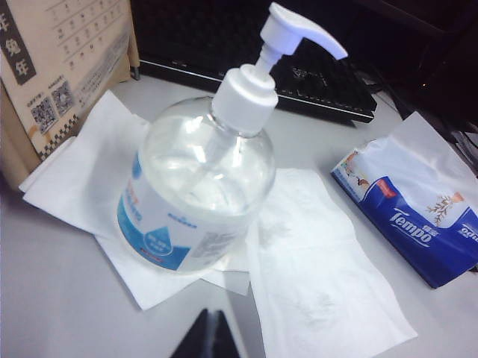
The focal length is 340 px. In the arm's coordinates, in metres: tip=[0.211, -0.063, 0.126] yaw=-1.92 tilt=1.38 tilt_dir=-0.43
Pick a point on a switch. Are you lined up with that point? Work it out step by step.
Switch: pixel (299, 34)
Spot straight below the gripper: below the image
Offset right in the image ≈ 0.013 m
Offset up in the image ≈ 0.109 m
Image right, in the arm's axes = (cos(yaw), sin(yaw)) = (cos(-1.92), sin(-1.92)) = (-0.342, -0.940)
Image up, in the arm's axes = (-sin(yaw), cos(yaw)) = (0.940, -0.342)
Move = offset right · image right + offset up · image up = 0.013 · (-0.342, -0.940) + 0.109 · (0.940, -0.342) = (0.098, -0.049) m
New position = tip + move = (0.211, -0.063) + (0.098, -0.049) = (0.309, -0.112) m
Distance to move = √(0.098² + (-0.049)²) = 0.110 m
Lined up (within 0.02 m)? 0.110 ≥ 0.02, so no
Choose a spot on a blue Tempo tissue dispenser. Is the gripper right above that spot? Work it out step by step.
Blue Tempo tissue dispenser: pixel (414, 217)
Spot straight below the gripper: below the image
Offset right in the image ≈ 0.220 m
Offset up in the image ≈ 0.187 m
Image right, in the arm's axes = (cos(yaw), sin(yaw)) = (cos(-1.92), sin(-1.92)) = (-0.342, -0.940)
Image up, in the arm's axes = (-sin(yaw), cos(yaw)) = (0.940, -0.342)
Move = offset right · image right + offset up · image up = 0.220 · (-0.342, -0.940) + 0.187 · (0.940, -0.342) = (0.101, -0.271) m
New position = tip + move = (0.211, -0.063) + (0.101, -0.271) = (0.312, -0.334) m
Distance to move = √(0.101² + (-0.271)²) = 0.289 m
Lined up (within 0.02 m)? 0.289 ≥ 0.02, so no
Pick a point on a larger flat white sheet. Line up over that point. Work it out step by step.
Larger flat white sheet: pixel (322, 291)
Spot straight below the gripper: below the image
Offset right in the image ≈ 0.124 m
Offset up in the image ≈ 0.103 m
Image right, in the arm's axes = (cos(yaw), sin(yaw)) = (cos(-1.92), sin(-1.92)) = (-0.342, -0.940)
Image up, in the arm's axes = (-sin(yaw), cos(yaw)) = (0.940, -0.342)
Move = offset right · image right + offset up · image up = 0.124 · (-0.342, -0.940) + 0.103 · (0.940, -0.342) = (0.054, -0.152) m
New position = tip + move = (0.211, -0.063) + (0.054, -0.152) = (0.265, -0.215) m
Distance to move = √(0.054² + (-0.152)²) = 0.161 m
Lined up to begin with (within 0.02 m)? 0.161 ≥ 0.02, so no
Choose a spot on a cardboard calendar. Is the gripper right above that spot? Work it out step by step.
Cardboard calendar: pixel (60, 66)
Spot straight below the gripper: below the image
Offset right in the image ≈ -0.103 m
Offset up in the image ≈ 0.164 m
Image right, in the arm's axes = (cos(yaw), sin(yaw)) = (cos(-1.92), sin(-1.92)) = (-0.342, -0.940)
Image up, in the arm's axes = (-sin(yaw), cos(yaw)) = (0.940, -0.342)
Move = offset right · image right + offset up · image up = -0.103 · (-0.342, -0.940) + 0.164 · (0.940, -0.342) = (0.189, 0.041) m
New position = tip + move = (0.211, -0.063) + (0.189, 0.041) = (0.400, -0.022) m
Distance to move = √(0.189² + 0.041²) = 0.193 m
Lined up (within 0.02 m)? 0.193 ≥ 0.02, so no
